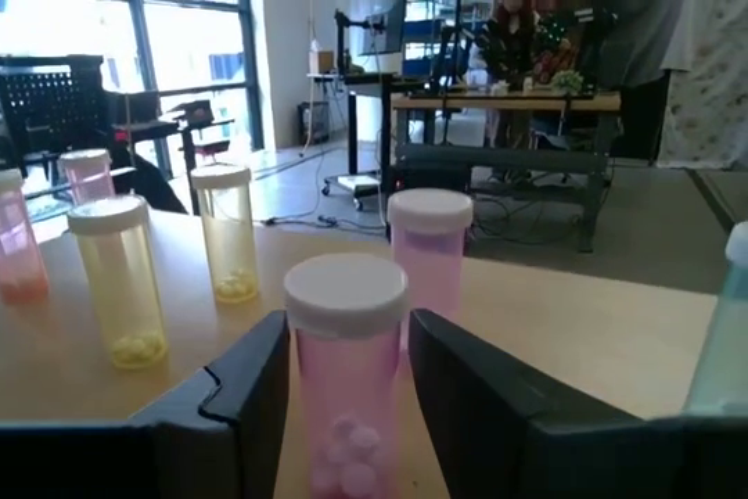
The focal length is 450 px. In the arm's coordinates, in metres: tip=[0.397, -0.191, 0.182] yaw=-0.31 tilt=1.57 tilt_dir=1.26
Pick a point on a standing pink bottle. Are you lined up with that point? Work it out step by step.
Standing pink bottle: at (344, 381)
Spot straight below the gripper: (363, 471)
Error right in the image ≈ -0.005 m
Error up in the image ≈ -0.018 m (measured in the arm's xy plane; from this camera angle, the point appears above the landing spot)
Image right, in the arm's axes = (cos(yaw), sin(yaw)) = (cos(-0.31), sin(-0.31)) = (0.952, -0.305)
Image up, in the arm's axes = (-sin(yaw), cos(yaw)) = (0.305, 0.952)
Move = error right · image right + error up · image up = -0.005 · (0.952, -0.305) + (-0.018) · (0.305, 0.952) = (-0.010, -0.016) m
Target = tip + move = (0.397, -0.191) + (-0.010, -0.016) = (0.387, -0.207) m
Length of the move = √((-0.010)² + (-0.016)²) = 0.019 m
Lined up (within 0.02 m)? 0.019 < 0.02, so yes
